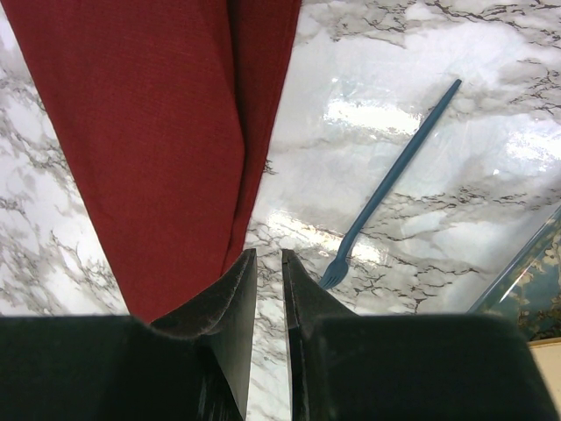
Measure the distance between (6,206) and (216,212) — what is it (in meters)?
0.38

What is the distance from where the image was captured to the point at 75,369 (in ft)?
0.10

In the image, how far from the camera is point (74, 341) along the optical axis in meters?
0.03

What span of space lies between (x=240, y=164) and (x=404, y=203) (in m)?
0.13

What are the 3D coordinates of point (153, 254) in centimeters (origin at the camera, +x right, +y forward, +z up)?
(-13.1, 34.8, -4.3)

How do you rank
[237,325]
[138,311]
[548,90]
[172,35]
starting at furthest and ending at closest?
[138,311] > [172,35] > [548,90] > [237,325]

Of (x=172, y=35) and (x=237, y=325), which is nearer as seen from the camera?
(x=237, y=325)

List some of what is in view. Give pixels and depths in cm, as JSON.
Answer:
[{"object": "fork", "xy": [390, 184], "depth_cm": 22.1}]

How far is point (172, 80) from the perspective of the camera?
289mm

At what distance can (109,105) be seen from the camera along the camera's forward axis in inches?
13.02

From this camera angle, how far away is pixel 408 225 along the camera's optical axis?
22.2 cm

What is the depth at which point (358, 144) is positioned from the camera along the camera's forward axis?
22.8 centimetres

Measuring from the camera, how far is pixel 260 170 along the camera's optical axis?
0.879 feet

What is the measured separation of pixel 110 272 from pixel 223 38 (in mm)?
283

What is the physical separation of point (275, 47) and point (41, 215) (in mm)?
382

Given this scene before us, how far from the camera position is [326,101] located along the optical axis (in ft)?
0.77

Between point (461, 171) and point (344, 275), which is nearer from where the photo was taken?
point (461, 171)

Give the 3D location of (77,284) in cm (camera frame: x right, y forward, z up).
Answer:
(-25.8, 42.8, -9.1)
